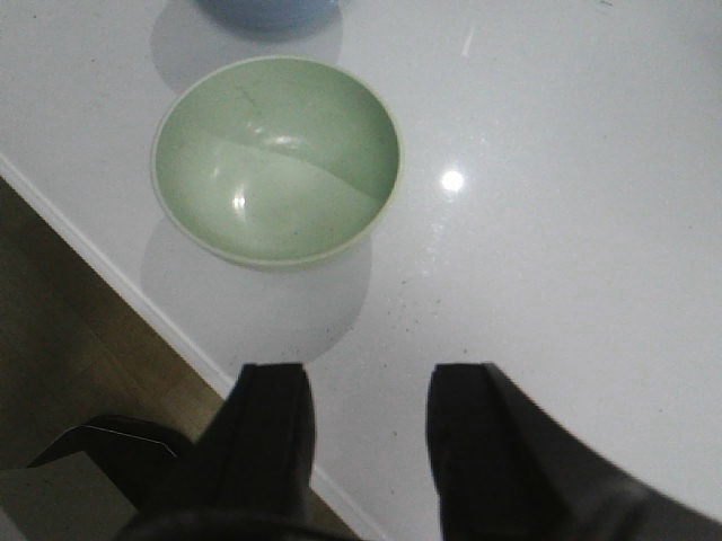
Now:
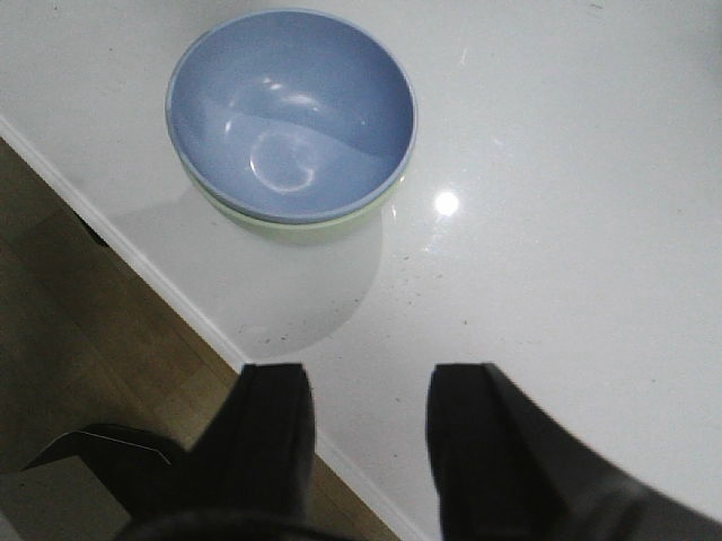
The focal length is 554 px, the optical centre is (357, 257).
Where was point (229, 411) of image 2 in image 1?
on the gripper
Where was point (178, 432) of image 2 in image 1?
[184, 423]
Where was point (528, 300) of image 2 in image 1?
[527, 325]
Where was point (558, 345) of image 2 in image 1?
[558, 373]
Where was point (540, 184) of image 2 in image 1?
[541, 200]
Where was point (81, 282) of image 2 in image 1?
[84, 274]
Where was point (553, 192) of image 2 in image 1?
[554, 208]
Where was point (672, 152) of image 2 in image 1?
[680, 163]
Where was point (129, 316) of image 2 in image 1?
hidden
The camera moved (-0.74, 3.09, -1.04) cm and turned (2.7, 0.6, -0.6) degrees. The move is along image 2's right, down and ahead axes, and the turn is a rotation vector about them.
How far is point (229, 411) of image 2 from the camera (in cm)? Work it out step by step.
Match in image 1: it moves with the camera, so can't triangulate
Estimated depth ~ 9.3 cm
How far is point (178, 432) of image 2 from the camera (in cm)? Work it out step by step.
Match in image 1: (184, 423)
Lens distortion: small
Without the rotation = (184, 423) rotated by (-2.7, -0.6, 0.6) degrees = (173, 451)
Disparity in y = 451 - 432 = 19 px
Pixels from centre = 451 - 257 = 194 px
Depth = (focal length * move down - pixels from centre * move ahead) / disparity = (554 * 3.09 - 194 * (-1.04)) / 19 = (1711.86 - (-201.76)) / 19 = 1913.62 / 19 = 100.7 cm
